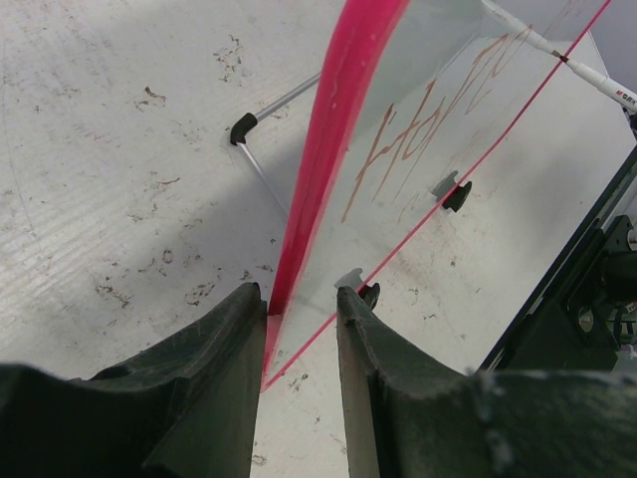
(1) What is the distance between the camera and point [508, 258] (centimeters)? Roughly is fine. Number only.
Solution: 45
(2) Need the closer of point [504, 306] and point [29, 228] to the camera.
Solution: point [29, 228]
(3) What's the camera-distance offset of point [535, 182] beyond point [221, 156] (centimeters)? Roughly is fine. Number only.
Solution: 19
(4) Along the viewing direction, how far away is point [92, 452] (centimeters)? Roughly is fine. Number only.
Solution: 4
